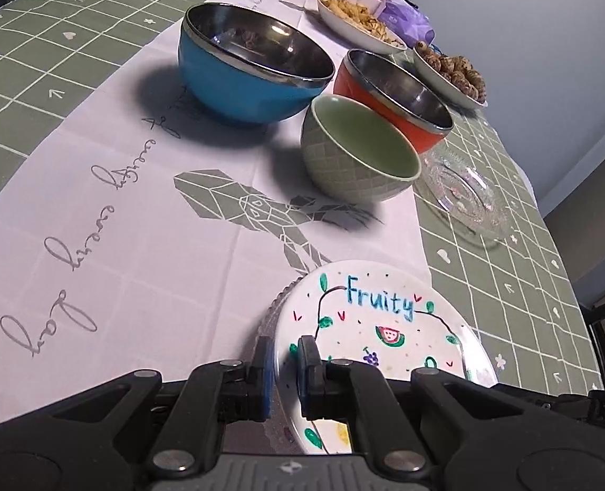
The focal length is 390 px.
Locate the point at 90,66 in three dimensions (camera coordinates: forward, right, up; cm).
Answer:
(27.6, -18.0, 15.5)

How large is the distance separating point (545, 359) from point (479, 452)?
35.0 cm

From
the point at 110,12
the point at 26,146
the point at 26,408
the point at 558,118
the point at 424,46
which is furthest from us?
the point at 558,118

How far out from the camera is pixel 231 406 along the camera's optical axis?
0.314 ft

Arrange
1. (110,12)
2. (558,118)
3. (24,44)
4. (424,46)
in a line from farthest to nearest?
1. (558,118)
2. (424,46)
3. (110,12)
4. (24,44)

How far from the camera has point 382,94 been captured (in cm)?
31.8

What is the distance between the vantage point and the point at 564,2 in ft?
2.912

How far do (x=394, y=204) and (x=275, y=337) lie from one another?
220 mm

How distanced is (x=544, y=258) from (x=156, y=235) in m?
0.488

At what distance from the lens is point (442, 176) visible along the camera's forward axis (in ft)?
1.448

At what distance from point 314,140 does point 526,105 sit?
4.264 ft

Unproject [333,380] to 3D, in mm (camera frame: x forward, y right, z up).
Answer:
(108, 9, -39)

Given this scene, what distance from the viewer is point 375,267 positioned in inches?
9.01

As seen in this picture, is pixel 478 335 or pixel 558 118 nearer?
pixel 478 335

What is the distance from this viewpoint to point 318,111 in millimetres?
300

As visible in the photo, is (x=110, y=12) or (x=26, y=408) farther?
(x=110, y=12)

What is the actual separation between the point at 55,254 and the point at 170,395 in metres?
0.132

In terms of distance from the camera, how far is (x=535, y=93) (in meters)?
1.155

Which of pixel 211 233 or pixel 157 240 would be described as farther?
pixel 211 233

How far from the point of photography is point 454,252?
0.355 metres

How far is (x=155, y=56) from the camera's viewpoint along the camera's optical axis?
328 mm

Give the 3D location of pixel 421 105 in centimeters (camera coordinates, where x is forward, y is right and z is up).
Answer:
(40.4, 13.3, 15.6)

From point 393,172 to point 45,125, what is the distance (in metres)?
0.272
